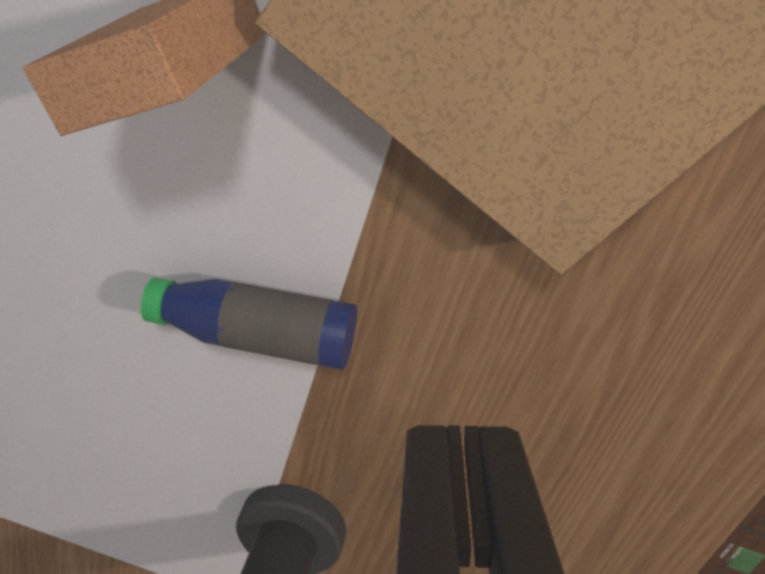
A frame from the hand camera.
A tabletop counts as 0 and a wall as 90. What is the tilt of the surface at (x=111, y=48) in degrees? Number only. 0
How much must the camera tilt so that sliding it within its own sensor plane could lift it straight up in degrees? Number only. 55
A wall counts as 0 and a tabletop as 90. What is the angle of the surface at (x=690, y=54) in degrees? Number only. 90
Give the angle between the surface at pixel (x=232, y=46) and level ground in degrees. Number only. 90
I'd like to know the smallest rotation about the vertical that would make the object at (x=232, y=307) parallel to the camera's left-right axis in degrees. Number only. 5
